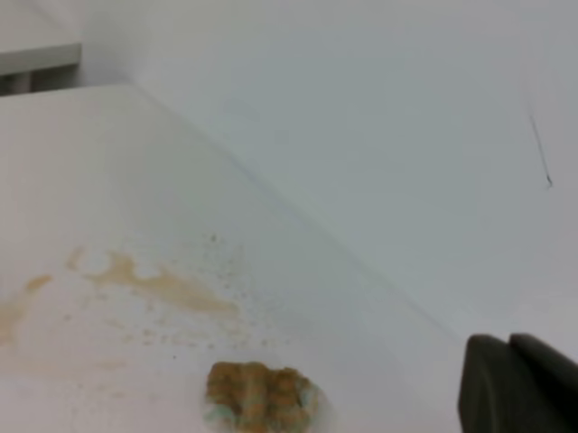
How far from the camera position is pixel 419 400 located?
52.2cm

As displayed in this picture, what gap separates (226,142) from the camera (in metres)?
0.691

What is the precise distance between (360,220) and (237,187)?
151 millimetres

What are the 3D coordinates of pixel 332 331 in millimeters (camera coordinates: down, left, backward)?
(97, -52, -537)

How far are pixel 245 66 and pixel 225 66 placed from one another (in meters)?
0.032

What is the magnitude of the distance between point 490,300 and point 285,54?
0.332m

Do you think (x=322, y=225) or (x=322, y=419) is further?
(x=322, y=225)

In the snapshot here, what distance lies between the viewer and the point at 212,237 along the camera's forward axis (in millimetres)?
565

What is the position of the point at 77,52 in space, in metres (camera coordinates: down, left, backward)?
(-0.266, 0.298, -0.818)

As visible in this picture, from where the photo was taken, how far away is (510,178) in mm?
480

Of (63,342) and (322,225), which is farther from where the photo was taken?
(322,225)

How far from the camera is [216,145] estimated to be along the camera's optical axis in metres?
0.698

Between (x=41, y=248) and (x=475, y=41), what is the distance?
0.407m

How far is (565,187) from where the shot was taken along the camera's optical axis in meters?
0.455

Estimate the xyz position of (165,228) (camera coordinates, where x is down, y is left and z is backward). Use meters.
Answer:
(-0.004, 0.113, -0.546)

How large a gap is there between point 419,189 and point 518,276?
122 mm

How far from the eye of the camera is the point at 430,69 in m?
0.503

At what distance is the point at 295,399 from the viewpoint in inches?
16.65

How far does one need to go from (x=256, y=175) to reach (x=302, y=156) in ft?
0.244

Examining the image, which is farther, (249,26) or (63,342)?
(249,26)

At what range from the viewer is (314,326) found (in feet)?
1.746
